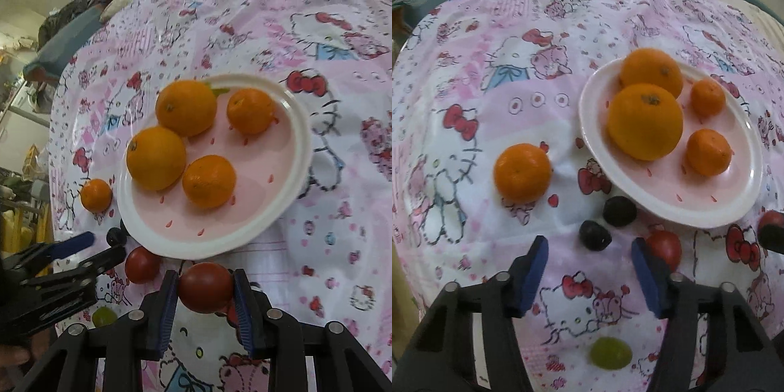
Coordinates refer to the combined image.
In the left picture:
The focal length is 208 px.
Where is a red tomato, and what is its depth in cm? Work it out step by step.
Location: (142, 265)
Edge pixels: (126, 258), (157, 276)
Apparent span = sqrt((157 - 126)^2 + (276 - 258)^2) = 36 px
True span: about 3.4 cm
Distance = focal length * true span / apparent span = 208 * 3.4 / 36 = 19.6 cm
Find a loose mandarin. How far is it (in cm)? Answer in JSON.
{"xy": [96, 194], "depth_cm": 22.8}
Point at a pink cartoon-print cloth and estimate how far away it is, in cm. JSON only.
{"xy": [381, 201], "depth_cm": 11.4}
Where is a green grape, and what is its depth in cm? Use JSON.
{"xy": [103, 316], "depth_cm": 19.5}
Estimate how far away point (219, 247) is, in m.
0.142
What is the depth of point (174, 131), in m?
0.188
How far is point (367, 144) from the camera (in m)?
0.120
